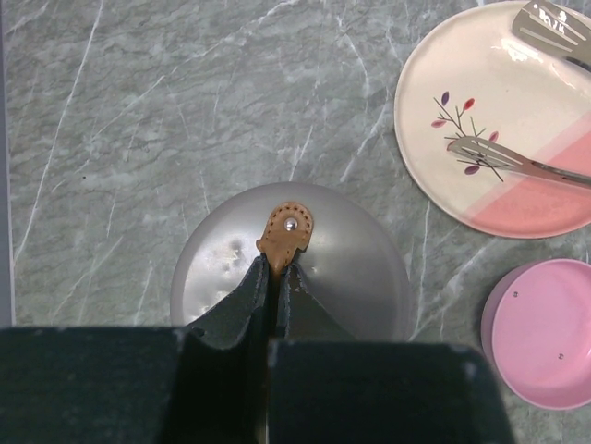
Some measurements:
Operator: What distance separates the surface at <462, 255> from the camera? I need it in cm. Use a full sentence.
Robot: The depth of the surface at <462, 255> is 30.7 centimetres.
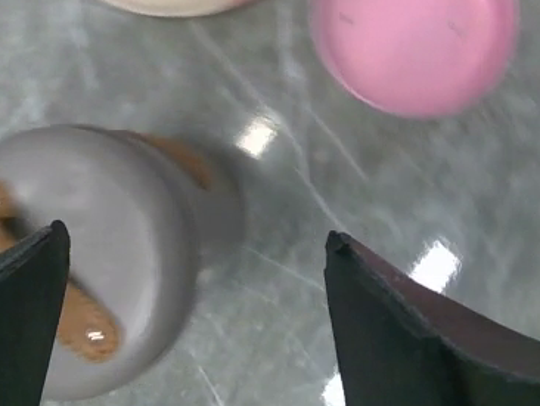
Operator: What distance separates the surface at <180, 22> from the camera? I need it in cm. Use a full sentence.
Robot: The depth of the surface at <180, 22> is 36.2 centimetres.
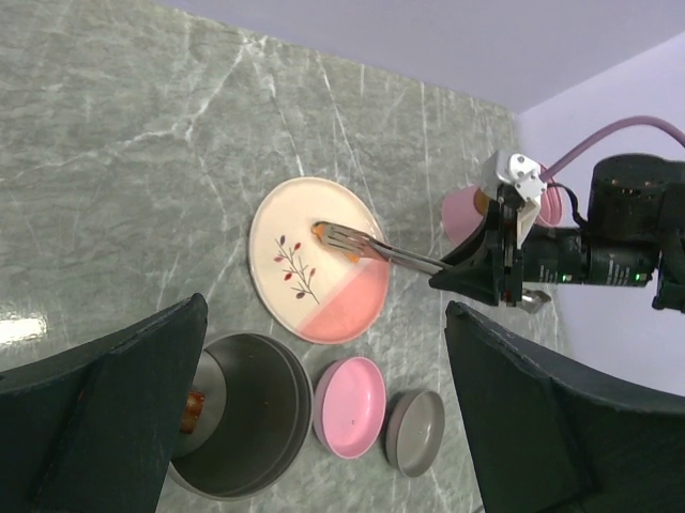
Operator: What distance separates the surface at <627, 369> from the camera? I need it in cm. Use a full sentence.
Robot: The depth of the surface at <627, 369> is 88.2 centimetres.
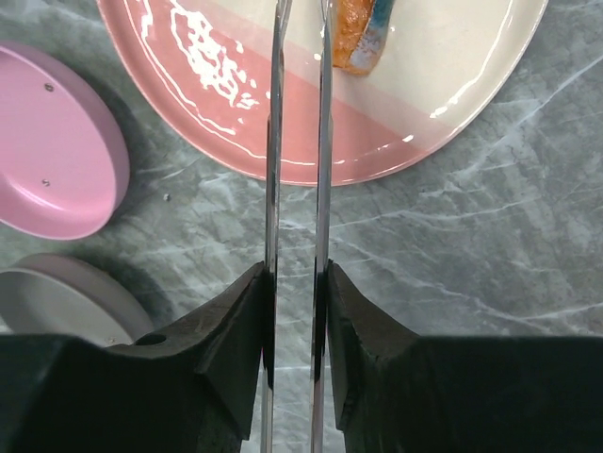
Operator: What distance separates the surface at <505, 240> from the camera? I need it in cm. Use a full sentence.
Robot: The depth of the surface at <505, 240> is 21.3 centimetres.
